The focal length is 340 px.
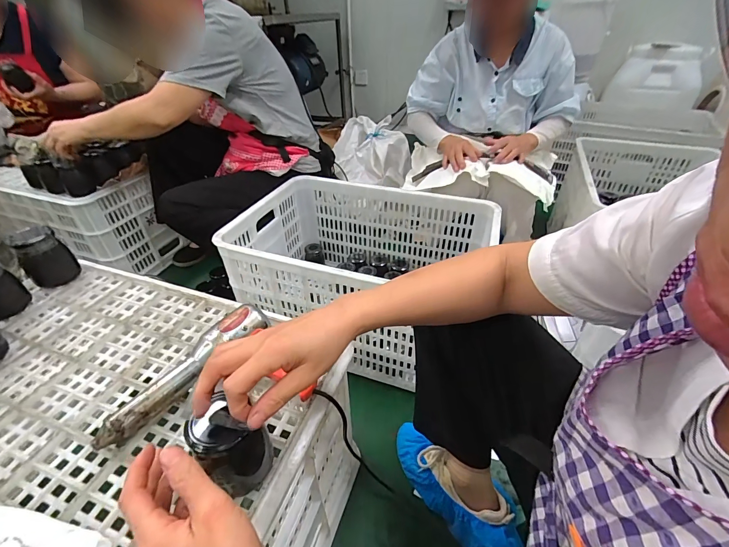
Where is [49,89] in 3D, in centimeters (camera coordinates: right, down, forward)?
(-116.8, -68.4, 126.0)

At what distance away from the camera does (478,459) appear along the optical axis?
20.58 inches

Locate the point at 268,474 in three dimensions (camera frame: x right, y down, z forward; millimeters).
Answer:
(-97, 203, 343)

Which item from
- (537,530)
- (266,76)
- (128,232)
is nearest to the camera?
(537,530)

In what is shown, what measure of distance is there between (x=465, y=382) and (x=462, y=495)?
0.21m

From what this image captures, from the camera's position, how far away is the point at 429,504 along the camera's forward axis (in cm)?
62.2

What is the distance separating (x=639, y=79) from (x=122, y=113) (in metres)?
2.29

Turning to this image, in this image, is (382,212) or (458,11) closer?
(382,212)

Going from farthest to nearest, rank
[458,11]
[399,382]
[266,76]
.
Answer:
[458,11]
[266,76]
[399,382]

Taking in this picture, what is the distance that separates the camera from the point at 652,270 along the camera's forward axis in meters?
0.24

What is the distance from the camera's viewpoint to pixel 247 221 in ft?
2.85

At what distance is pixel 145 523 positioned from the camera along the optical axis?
22.5 cm

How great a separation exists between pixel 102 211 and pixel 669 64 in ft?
8.43

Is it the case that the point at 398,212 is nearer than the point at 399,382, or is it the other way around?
the point at 399,382

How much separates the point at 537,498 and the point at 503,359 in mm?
192

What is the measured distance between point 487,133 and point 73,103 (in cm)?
163.4

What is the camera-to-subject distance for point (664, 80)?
5.613 ft

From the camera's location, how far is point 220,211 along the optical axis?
1.03 meters

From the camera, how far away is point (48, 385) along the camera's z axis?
43.5cm

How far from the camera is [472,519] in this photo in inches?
21.40

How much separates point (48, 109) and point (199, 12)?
3.239 ft

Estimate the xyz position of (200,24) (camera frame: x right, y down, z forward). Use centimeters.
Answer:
(-42.6, -64.5, 87.9)

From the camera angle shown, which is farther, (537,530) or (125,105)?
(125,105)
